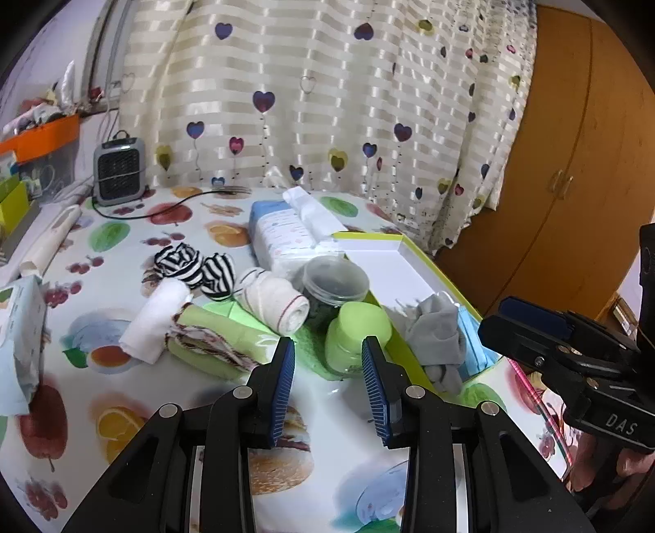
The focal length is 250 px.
Prompt: I need the actual distance from the grey cloth at column 440, row 336 to the yellow-rimmed box at column 393, row 242, not the on-screen one. In centimeters, please. Answer in JSON.
Response: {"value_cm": 26.2}

Prompt: I need the actual distance from the tabletop at column 336, row 410 to the blue face mask at column 475, row 349, not the on-screen one. In centimeters, please. Answer in JSON.
Response: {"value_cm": 16.8}

Prompt: I need the actual distance from the spot at pixel column 275, row 311 to the spot at pixel column 262, row 271, not the on-screen one. In centimeters, please. Answer in JSON.
Response: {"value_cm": 5.1}

Prompt: I need the actual distance from the spot at pixel column 345, row 351 to the spot at pixel column 163, row 189, not the on-screen one. In centimeters, please. Answer in JSON.
Response: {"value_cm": 53.1}

Prompt: I need the actual distance from the spot at pixel column 516, row 240 to the spot at pixel column 428, row 215, not the on-screen one. In centimeters, please. Answer in JSON.
Response: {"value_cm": 39.8}

Prompt: Please identify which of the tabletop at column 336, row 410 and the spot at pixel column 179, row 426 is nearest the camera. Answer in JSON.
Response: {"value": "spot at pixel column 179, row 426"}

